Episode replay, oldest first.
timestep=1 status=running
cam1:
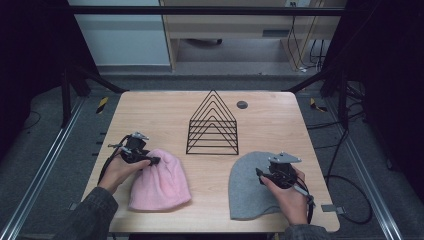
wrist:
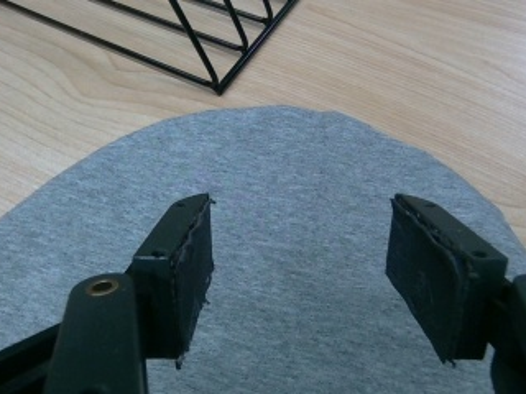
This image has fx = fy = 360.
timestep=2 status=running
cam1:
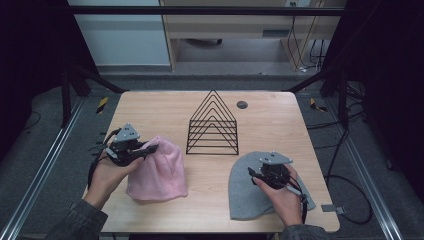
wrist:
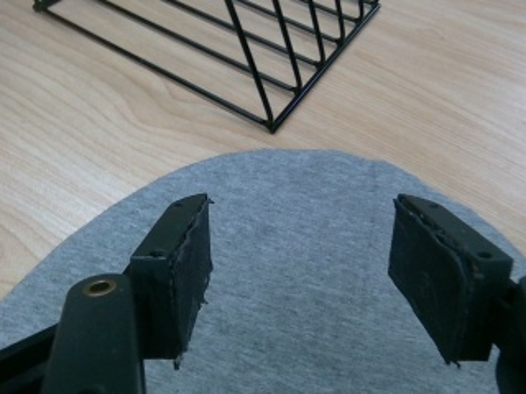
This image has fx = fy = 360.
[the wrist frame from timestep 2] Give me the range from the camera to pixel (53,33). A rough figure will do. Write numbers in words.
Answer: Nine inches.
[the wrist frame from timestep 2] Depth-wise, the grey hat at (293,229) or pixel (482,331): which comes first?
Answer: Pixel (482,331).
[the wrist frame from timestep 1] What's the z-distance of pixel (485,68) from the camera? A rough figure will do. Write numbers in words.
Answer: Eight inches.
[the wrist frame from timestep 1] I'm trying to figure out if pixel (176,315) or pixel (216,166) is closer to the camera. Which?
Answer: Pixel (176,315).
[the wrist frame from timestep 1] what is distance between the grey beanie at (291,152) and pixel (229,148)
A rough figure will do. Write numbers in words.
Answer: One inch.
